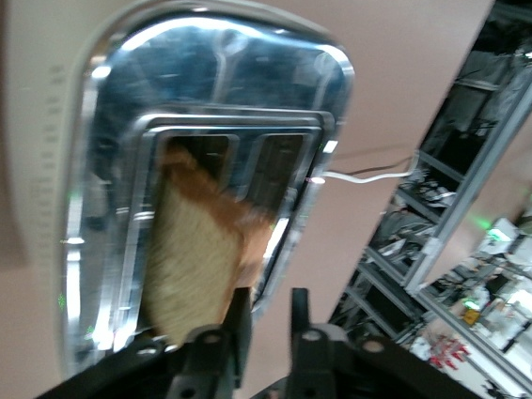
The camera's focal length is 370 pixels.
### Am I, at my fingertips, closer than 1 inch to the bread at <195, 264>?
Nope

